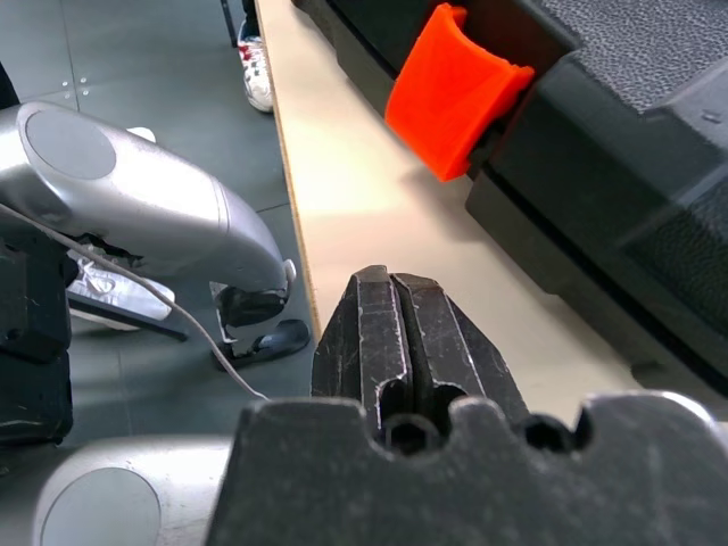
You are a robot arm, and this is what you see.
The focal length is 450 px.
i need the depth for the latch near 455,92 ~11.9 cm.
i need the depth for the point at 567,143 ~10.5 cm.
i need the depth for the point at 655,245 ~10.3 cm.
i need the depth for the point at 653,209 ~9.9 cm.
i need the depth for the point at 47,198 ~27.8 cm.
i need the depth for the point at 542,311 ~13.0 cm.
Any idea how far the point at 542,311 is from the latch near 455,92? ~6.6 cm.
